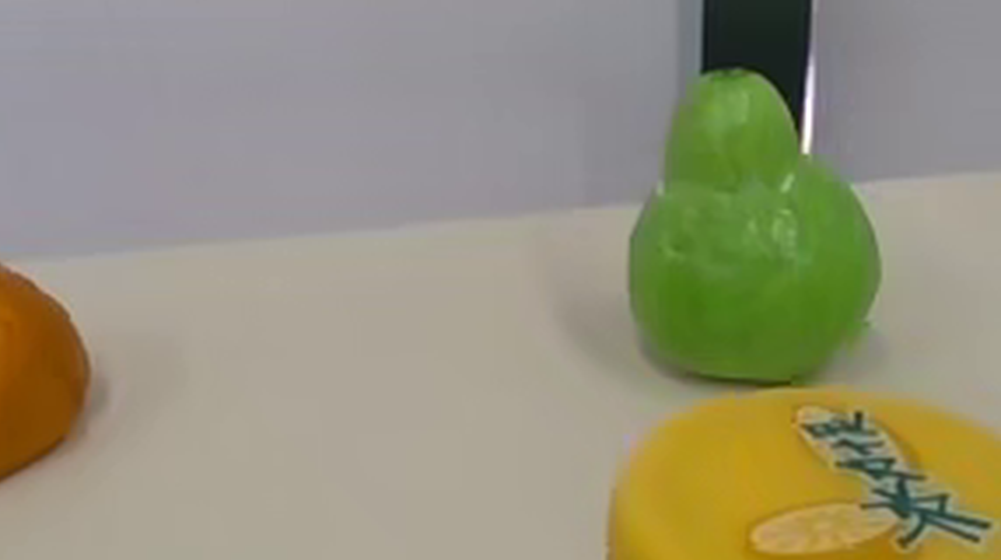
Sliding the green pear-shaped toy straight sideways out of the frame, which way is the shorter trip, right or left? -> right
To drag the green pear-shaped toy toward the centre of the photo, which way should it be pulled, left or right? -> left
